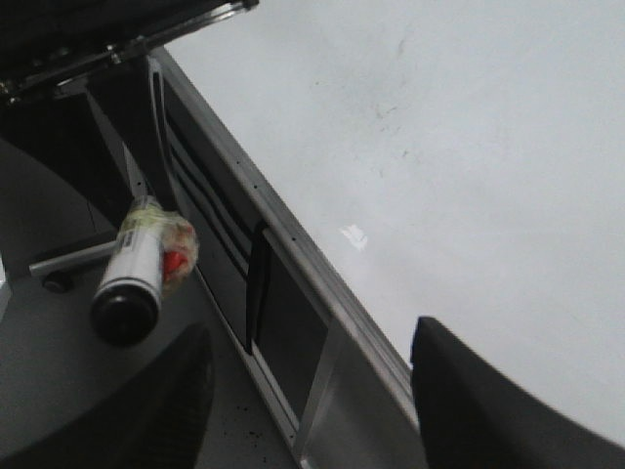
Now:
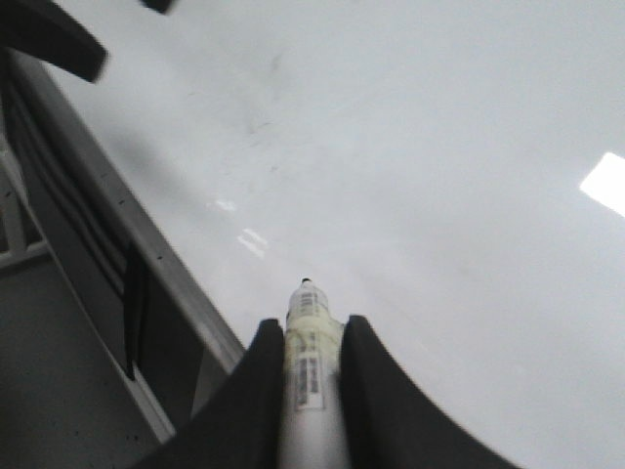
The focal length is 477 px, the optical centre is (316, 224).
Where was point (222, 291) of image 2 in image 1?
[355, 274]
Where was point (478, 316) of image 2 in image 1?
out of view
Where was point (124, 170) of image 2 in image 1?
[256, 157]
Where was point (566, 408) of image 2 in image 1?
out of view
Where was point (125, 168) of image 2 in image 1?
[257, 156]
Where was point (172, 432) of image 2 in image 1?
[288, 406]
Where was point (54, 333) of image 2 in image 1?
[174, 309]
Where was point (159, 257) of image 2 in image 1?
[293, 238]
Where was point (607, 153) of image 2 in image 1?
out of view
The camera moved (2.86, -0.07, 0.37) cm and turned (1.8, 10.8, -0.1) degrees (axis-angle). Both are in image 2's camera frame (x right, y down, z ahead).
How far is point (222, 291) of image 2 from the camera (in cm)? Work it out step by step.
In image 1: (355, 274)
Lens distortion: small
Corrected for the turn = (355, 274) rotated by (-1.8, -10.8, 0.1) degrees = (265, 289)
Parallax in x = 265 − 222 = 43 px
Pixels from centre = 265 − 316 = -51 px
Depth = (focal length × move right − pixels from centre × move ahead) / parallax = (477 × 2.86 − (-51) × 0.37) / 43 = (1364.22 − (-18.87)) / 43 = 1383.09 / 43 = 32.2 cm
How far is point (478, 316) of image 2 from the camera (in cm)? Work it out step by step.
In image 1: out of view, so can't triangulate
Depth by eye ≈ 26.6 cm
